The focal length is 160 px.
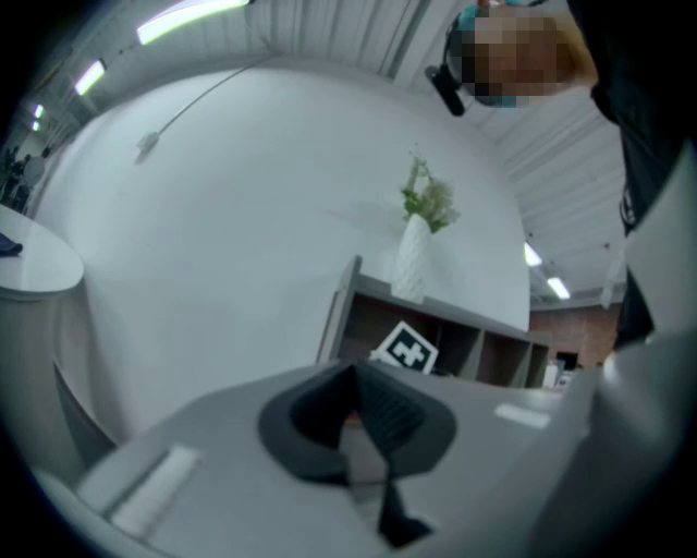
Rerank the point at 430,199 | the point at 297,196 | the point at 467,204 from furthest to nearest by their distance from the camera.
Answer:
the point at 467,204 > the point at 297,196 > the point at 430,199

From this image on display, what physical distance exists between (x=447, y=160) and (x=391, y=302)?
75.5 centimetres

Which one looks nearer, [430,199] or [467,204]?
[430,199]

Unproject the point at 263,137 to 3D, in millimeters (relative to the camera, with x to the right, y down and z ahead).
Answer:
(-283, -463, 401)

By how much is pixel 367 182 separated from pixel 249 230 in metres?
0.35

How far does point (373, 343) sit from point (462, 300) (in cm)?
32.3

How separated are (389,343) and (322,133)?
25.69 inches

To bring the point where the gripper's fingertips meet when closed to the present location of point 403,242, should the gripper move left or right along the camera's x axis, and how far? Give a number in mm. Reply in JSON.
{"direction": "right", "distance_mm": 104}

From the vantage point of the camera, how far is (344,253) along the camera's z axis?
0.39 metres

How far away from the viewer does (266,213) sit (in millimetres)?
368

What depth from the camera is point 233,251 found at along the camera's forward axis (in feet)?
1.10

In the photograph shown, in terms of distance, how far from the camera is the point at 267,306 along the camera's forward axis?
0.34 meters

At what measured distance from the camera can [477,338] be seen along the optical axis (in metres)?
0.29

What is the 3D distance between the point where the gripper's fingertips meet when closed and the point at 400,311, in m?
0.26

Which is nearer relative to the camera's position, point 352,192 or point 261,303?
point 261,303

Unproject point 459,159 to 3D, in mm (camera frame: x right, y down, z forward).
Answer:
(540, -589, 613)

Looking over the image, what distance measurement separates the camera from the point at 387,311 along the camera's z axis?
1.285 feet

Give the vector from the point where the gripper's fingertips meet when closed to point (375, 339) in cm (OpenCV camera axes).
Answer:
(5.3, 9.1, 26.3)

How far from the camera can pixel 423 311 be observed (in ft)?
0.86

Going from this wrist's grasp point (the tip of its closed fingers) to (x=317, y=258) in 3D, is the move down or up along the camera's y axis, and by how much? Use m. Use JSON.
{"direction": "up", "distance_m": 0.100}

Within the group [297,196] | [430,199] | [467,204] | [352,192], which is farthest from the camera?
[467,204]

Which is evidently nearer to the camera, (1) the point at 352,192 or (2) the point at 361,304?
(2) the point at 361,304

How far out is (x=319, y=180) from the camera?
0.41 meters

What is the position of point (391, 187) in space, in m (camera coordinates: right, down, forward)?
(0.131, -0.285, 0.466)

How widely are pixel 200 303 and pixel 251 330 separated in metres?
0.14

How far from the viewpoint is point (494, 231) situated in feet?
1.88

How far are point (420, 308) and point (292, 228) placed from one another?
1.090 ft
